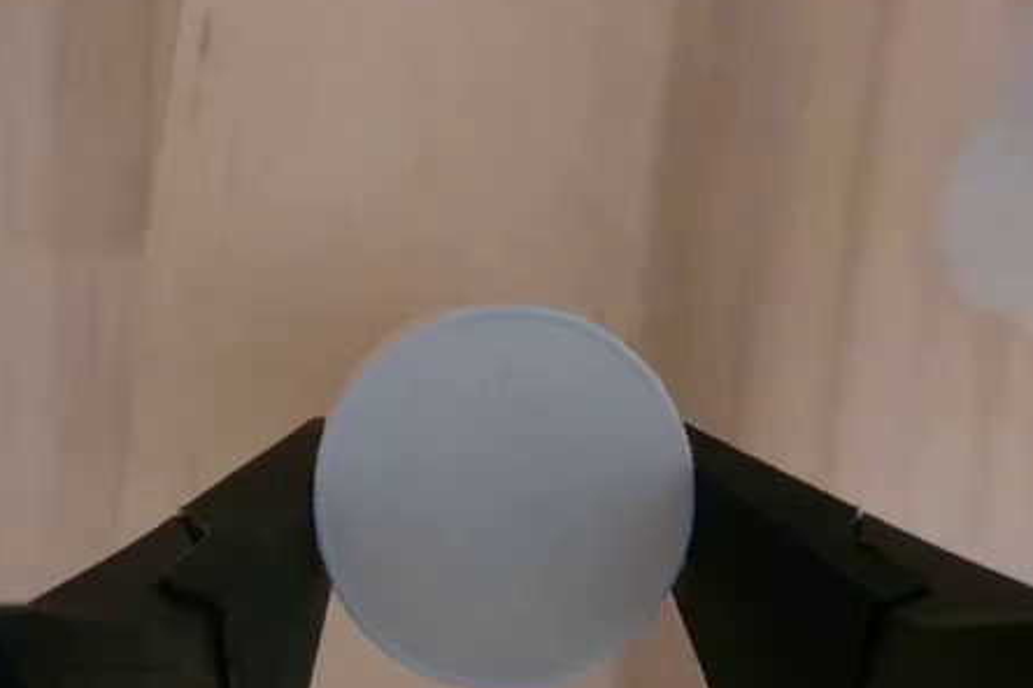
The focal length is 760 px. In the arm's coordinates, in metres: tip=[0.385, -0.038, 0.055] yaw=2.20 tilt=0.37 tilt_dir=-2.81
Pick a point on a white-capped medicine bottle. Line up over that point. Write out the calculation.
White-capped medicine bottle: at (503, 493)
Spot straight below the gripper: (506, 446)
Gap right in the picture ≈ -0.005 m
Gap up in the picture ≈ -0.001 m
Picture right, in the arm's axes = (cos(yaw), sin(yaw)) = (cos(2.20), sin(2.20)) = (-0.589, 0.808)
Picture up, in the arm's axes = (-sin(yaw), cos(yaw)) = (-0.808, -0.589)
Move = gap right × picture right + gap up × picture up = -0.005 × (-0.589, 0.808) + (-0.001) × (-0.808, -0.589) = (0.004, -0.003) m
Goal = tip + move = (0.385, -0.038) + (0.004, -0.003) = (0.389, -0.041) m
Length of the move = √(0.004² + (-0.003)²) = 0.005 m
Lined up to begin with (within 0.02 m)? 0.005 < 0.02, so yes
